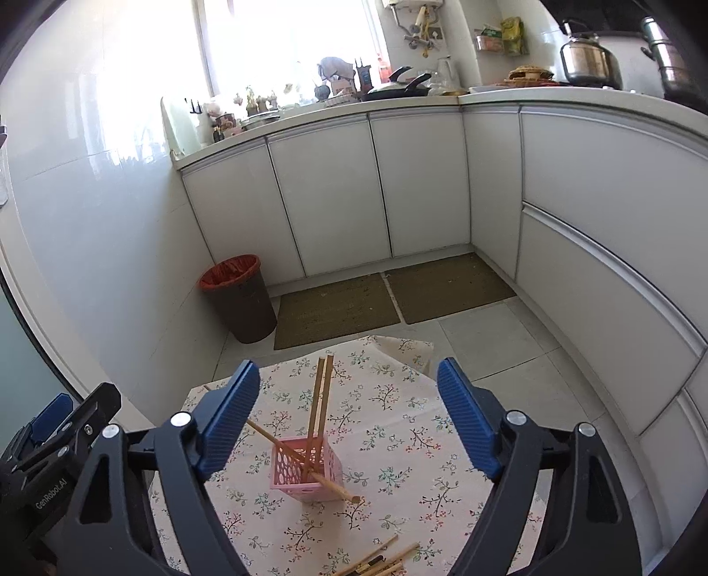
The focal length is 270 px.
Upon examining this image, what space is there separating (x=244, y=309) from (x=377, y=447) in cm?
77.7

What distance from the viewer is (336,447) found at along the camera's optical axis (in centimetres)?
39.8

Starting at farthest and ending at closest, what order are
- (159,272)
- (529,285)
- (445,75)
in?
(445,75) > (529,285) > (159,272)

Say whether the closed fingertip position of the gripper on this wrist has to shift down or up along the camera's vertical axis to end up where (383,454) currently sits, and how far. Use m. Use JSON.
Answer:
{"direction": "down", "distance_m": 0.217}

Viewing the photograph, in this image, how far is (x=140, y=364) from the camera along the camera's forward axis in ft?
1.878

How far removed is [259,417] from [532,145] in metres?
0.987

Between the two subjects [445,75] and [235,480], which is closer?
[235,480]

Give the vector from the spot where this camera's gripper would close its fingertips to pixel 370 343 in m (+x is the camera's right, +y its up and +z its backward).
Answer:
(0.042, -0.069, -0.439)

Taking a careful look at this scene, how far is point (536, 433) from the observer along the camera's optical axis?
6.2cm

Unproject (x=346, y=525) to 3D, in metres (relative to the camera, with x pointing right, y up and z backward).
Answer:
(-0.005, -0.328, -0.281)

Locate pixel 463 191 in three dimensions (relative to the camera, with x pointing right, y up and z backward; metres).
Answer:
(0.512, 0.453, -1.091)

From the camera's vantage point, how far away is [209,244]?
111.3 centimetres

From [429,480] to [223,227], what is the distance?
1.155m

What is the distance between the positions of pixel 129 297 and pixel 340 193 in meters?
0.857

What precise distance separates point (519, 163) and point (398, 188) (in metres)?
0.519

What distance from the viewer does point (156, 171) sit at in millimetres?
747

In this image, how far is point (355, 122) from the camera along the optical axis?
2.967 ft

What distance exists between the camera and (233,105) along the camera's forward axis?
1.240 metres

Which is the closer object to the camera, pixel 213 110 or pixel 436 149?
pixel 436 149

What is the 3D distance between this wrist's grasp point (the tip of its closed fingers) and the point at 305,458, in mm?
274

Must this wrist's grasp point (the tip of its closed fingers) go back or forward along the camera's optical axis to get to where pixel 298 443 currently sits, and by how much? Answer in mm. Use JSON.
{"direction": "forward", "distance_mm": 198}

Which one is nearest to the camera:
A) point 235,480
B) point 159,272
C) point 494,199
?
point 235,480

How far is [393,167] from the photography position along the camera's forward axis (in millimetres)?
1019

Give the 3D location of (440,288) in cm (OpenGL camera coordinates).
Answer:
(38.9, 2.0, -113.4)

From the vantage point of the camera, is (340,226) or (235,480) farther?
(340,226)

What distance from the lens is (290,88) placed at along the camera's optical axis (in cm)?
125.8

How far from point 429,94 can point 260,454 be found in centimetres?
148.6
